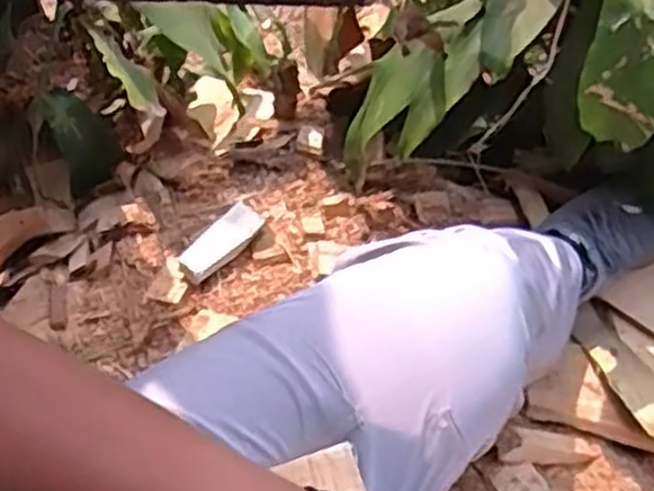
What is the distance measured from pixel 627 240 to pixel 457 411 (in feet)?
1.818

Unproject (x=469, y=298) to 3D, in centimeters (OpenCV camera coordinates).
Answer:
(8.7, 3.3, 54.0)

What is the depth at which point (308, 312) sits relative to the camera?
0.521 metres

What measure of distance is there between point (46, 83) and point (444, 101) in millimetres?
476

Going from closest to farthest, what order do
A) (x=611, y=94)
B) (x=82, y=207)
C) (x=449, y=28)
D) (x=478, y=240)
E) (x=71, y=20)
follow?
(x=478, y=240), (x=611, y=94), (x=449, y=28), (x=71, y=20), (x=82, y=207)

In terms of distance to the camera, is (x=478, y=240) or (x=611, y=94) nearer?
(x=478, y=240)

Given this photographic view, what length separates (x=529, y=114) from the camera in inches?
45.84

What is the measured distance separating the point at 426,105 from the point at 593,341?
32.5 cm

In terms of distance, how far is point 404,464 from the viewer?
487 mm

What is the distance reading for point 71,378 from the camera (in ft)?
1.110

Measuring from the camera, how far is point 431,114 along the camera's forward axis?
35.92 inches

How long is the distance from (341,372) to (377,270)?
9.1 cm

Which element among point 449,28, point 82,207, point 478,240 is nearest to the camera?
point 478,240

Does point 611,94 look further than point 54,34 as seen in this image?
No

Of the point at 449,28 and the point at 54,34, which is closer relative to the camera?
the point at 449,28

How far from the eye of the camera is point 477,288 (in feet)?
1.790

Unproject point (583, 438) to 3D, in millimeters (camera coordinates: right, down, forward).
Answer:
(268, 204, 934)

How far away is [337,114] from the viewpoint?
1095 mm

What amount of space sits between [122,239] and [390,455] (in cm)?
60.7

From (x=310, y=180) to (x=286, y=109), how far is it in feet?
0.347

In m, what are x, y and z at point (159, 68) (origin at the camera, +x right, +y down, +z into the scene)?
(-0.214, -0.226, 1.057)

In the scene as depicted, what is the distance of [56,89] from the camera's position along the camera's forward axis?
3.258 ft

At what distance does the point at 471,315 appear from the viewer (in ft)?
1.744
